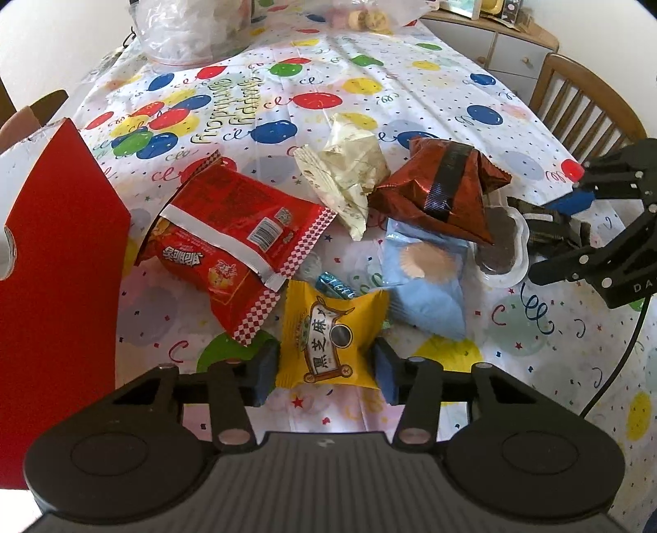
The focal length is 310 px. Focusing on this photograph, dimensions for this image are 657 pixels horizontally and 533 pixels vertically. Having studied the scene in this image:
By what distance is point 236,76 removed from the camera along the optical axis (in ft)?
1.030

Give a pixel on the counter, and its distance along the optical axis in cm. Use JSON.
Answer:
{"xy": [410, 102], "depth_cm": 27.2}

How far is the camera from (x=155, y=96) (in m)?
0.310

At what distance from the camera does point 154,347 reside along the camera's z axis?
0.156 meters

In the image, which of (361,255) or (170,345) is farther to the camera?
(361,255)

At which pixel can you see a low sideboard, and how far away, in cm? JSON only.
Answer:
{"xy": [505, 44], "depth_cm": 54.7}

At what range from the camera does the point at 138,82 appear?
0.338 meters

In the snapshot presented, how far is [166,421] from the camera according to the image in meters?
0.060

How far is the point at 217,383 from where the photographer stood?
0.081 meters

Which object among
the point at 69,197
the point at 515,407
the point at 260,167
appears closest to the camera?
the point at 515,407

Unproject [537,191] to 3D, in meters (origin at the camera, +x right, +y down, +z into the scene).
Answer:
(0.188, -0.073, 0.219)

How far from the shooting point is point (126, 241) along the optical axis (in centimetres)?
19.2

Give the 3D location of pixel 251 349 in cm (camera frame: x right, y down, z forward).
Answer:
(-3.9, 4.0, 15.6)

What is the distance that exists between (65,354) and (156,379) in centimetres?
8.2

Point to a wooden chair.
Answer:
(591,102)

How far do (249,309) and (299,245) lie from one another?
4.6 centimetres

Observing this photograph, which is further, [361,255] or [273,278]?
[361,255]

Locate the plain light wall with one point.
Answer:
(49, 44)

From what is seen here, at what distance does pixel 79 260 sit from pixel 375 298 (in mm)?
161

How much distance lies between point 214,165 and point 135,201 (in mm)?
89

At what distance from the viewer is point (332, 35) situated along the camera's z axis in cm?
39.8

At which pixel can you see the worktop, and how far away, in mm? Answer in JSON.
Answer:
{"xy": [451, 102], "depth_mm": 286}
